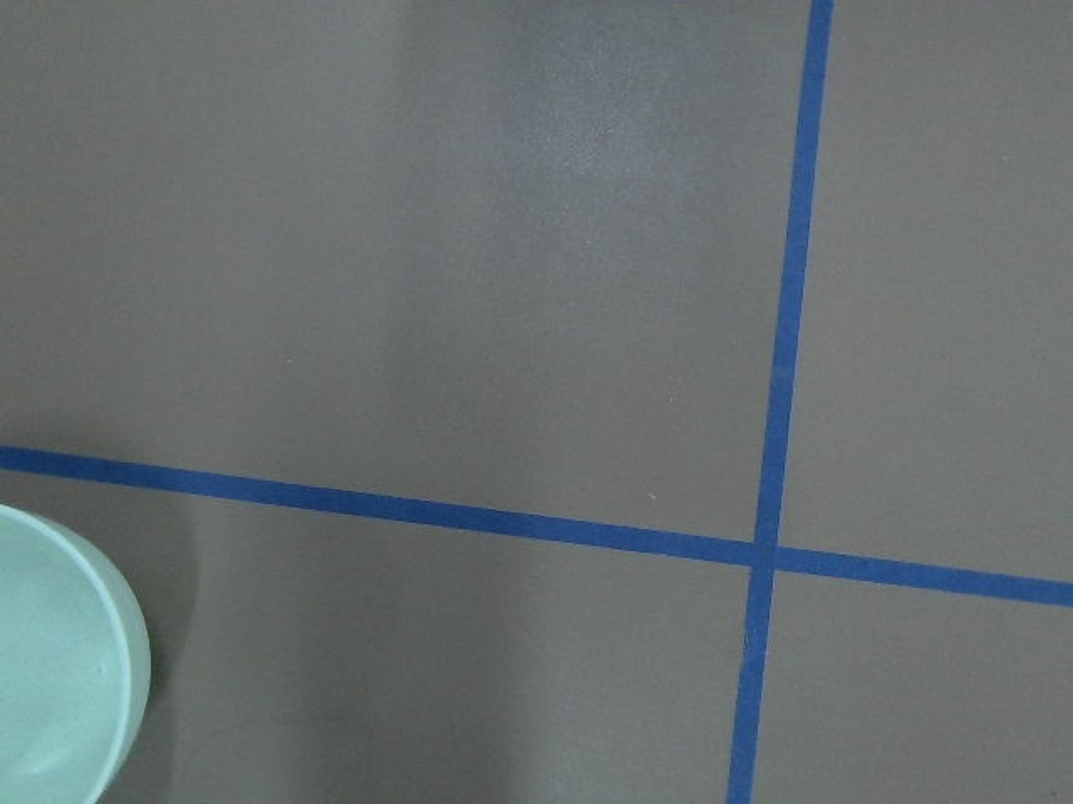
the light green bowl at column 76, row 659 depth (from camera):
32.2 cm
